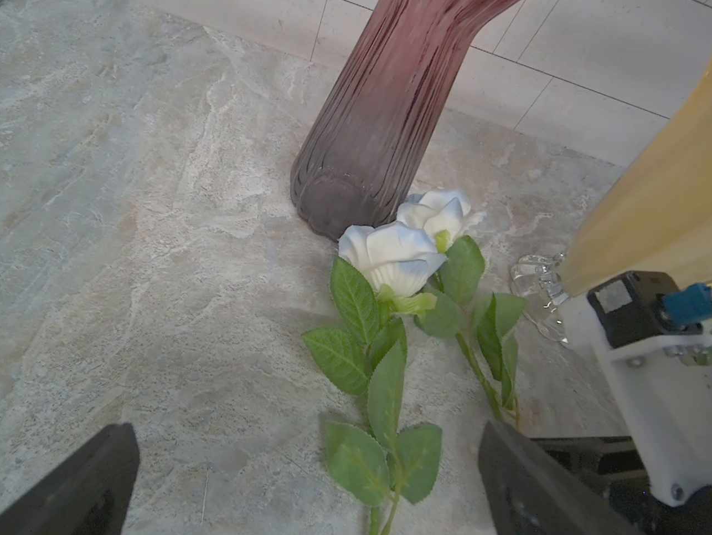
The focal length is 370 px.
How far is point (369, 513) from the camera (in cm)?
21.3
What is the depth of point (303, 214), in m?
0.32
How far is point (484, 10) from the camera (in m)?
0.19
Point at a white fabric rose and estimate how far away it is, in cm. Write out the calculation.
Pixel: (393, 255)
Edges: (364, 226), (424, 286)
Size in the image = √((424 - 364)² + (286 - 226)²) = 85 px
Real size ≈ 5.8 cm
Depth = focal length · real size / size in the image = 370 · 5.8 / 85 = 25.2 cm
